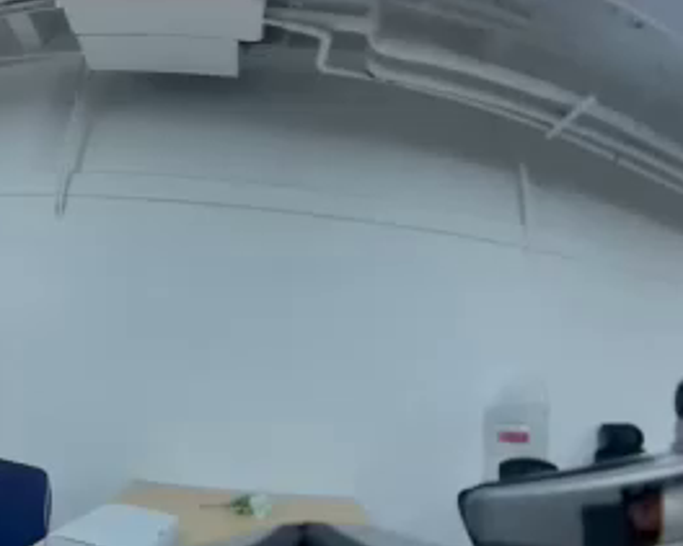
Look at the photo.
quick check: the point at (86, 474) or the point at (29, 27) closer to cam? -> The point at (86, 474) is closest.
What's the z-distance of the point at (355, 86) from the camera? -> That's 3.04 meters.
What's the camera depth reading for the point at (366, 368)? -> It's about 2.34 meters away.
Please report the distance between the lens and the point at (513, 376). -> Estimated at 2.59 meters.
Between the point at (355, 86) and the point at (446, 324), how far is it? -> The distance is about 1.95 meters.
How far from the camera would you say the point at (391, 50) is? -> The depth is 2.26 meters.
